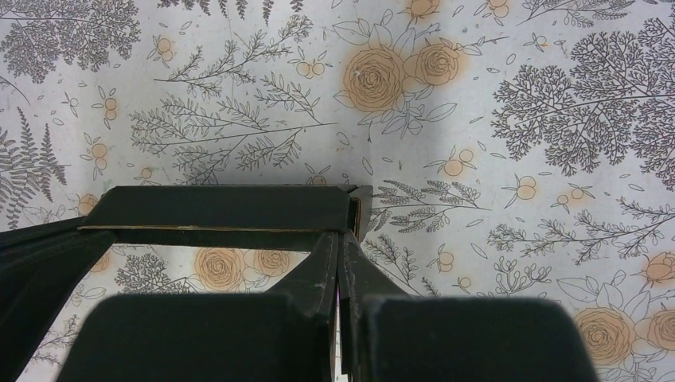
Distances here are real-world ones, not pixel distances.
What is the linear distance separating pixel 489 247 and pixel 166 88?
0.818 ft

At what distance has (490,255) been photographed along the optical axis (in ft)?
0.73

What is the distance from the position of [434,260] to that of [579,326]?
0.10 m

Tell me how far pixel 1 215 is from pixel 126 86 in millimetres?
155

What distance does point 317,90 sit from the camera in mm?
231

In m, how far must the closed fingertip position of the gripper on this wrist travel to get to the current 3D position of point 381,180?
0.09

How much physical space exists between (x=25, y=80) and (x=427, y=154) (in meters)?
0.31

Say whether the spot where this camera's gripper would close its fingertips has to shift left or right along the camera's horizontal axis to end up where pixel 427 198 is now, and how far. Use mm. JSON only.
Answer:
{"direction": "right", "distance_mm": 58}

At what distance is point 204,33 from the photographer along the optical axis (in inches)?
9.44

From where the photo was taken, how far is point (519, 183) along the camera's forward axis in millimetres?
217

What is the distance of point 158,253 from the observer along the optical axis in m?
0.26

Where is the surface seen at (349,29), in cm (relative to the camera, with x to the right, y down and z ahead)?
(0.6, -10.8, 22.5)

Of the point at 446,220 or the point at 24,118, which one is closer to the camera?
the point at 446,220

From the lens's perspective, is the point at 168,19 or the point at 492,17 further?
the point at 168,19

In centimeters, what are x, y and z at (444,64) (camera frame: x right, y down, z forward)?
(6.6, -8.3, 21.8)

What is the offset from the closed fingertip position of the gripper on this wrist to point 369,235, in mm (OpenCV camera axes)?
(20, 9, 84)

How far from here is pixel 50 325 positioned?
156mm

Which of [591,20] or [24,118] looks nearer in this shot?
[591,20]

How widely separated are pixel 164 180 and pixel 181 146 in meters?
0.03

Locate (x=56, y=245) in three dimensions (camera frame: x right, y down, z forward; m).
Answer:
(-0.122, 0.022, 0.146)

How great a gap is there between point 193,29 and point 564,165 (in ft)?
0.86

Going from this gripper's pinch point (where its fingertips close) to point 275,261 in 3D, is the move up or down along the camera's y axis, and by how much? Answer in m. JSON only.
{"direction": "down", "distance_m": 0.029}

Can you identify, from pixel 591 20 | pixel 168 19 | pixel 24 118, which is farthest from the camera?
pixel 24 118

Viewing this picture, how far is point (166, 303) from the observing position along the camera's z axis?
0.03 metres

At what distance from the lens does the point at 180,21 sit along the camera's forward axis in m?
0.24

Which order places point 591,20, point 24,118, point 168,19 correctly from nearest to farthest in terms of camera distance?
point 591,20 < point 168,19 < point 24,118

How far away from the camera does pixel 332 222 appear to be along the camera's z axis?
0.14 meters
